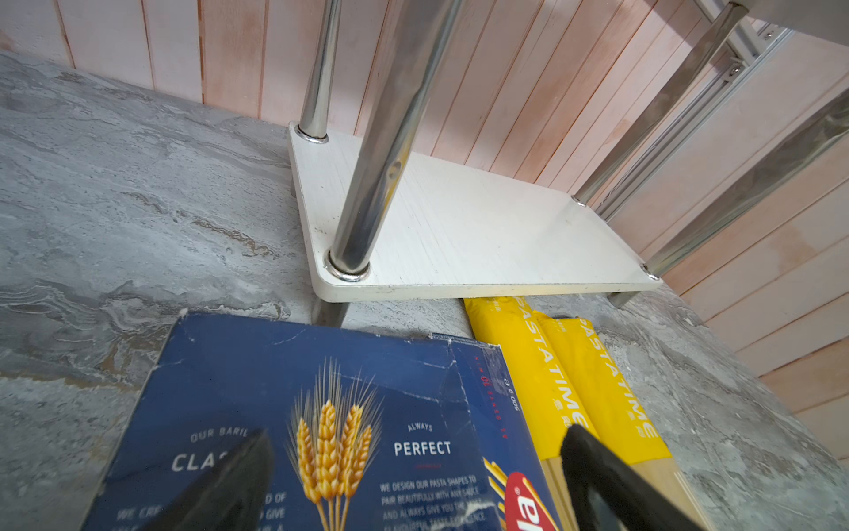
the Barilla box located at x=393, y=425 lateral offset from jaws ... Left 11 millimeters
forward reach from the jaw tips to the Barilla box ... 26 millimeters
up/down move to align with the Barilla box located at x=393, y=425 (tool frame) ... Down 29 millimeters
